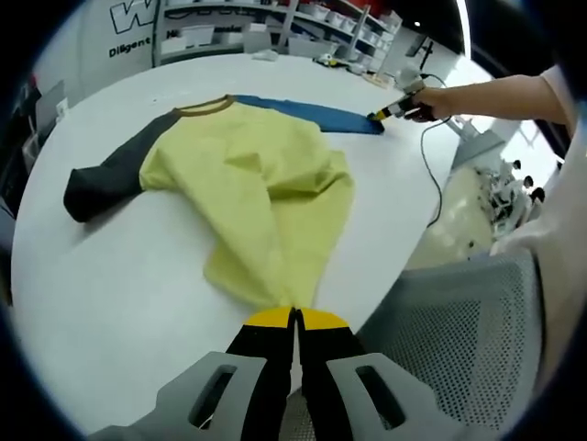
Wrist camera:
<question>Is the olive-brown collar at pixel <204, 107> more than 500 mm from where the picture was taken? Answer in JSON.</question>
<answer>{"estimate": false}</answer>
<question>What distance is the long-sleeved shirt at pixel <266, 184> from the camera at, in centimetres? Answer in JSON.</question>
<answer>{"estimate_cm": 21.5}</answer>
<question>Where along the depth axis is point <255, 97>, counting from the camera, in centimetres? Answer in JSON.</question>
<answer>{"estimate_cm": 36.9}</answer>
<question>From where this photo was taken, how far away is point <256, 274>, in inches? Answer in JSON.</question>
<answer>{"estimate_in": 6.1}</answer>
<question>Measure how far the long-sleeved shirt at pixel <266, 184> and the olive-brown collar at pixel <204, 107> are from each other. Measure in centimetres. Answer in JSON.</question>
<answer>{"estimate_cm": 25.5}</answer>
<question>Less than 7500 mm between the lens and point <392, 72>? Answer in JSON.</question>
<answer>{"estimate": true}</answer>
